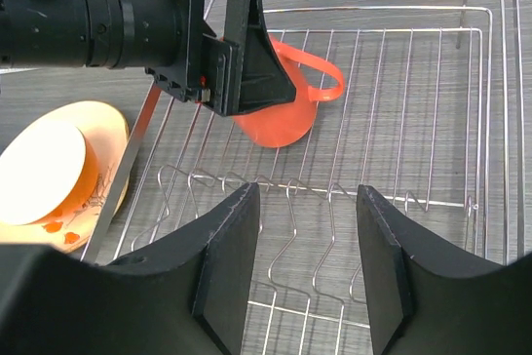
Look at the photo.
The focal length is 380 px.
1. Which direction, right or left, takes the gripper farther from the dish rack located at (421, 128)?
left
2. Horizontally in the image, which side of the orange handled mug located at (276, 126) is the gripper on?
right
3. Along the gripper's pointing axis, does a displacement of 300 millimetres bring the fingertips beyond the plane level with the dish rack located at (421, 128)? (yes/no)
Yes.
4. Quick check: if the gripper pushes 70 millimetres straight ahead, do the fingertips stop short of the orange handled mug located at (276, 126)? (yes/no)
Yes.
